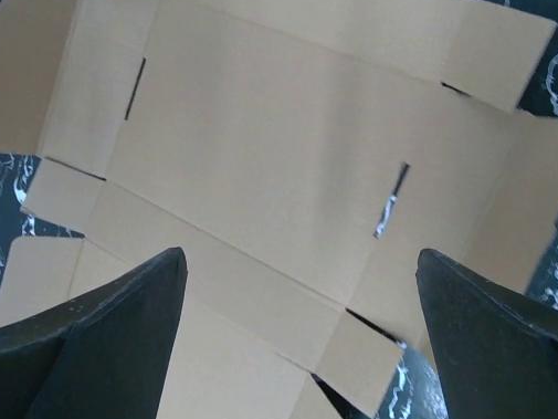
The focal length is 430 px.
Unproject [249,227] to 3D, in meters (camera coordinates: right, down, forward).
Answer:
(-0.025, 0.015, 0.367)

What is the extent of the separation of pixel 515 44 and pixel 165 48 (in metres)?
0.286

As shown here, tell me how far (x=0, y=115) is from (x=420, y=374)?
1.330 feet

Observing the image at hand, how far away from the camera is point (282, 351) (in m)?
0.359

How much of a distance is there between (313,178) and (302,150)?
0.079ft

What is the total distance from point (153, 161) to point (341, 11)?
0.688 feet

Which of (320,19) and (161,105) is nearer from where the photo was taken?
(320,19)

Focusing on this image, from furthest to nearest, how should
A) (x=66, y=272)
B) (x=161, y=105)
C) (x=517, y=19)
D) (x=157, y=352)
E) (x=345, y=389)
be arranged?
(x=66, y=272)
(x=161, y=105)
(x=345, y=389)
(x=517, y=19)
(x=157, y=352)

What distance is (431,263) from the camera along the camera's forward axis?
130mm

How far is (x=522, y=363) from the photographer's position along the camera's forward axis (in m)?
0.075

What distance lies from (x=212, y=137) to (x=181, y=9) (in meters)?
0.118

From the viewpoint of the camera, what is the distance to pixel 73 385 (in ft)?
0.263

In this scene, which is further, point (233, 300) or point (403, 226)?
point (233, 300)

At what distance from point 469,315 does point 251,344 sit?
0.959 ft

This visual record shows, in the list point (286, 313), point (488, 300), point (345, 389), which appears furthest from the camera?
point (286, 313)

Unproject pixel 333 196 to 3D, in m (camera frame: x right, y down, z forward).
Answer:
(0.043, -0.010, 0.337)

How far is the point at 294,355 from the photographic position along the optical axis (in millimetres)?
355

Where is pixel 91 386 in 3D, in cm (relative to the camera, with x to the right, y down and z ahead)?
(-3.6, 3.4, 8.6)

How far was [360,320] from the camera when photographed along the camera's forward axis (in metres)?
0.334

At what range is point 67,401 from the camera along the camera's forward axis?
3.08 inches

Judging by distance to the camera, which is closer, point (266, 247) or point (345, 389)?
point (345, 389)

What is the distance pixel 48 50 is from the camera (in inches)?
15.99

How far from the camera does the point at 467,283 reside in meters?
0.104
